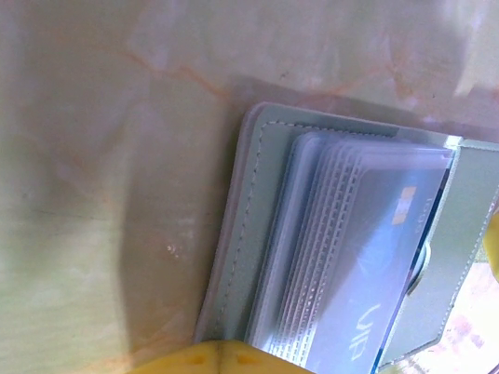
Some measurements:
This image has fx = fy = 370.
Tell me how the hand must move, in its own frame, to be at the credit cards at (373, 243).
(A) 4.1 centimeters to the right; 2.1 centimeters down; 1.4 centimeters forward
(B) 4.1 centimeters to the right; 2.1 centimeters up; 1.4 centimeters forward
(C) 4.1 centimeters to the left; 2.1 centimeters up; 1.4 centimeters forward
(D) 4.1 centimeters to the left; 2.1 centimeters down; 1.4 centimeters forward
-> B
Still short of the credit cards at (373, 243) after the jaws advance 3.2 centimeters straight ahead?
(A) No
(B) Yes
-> A
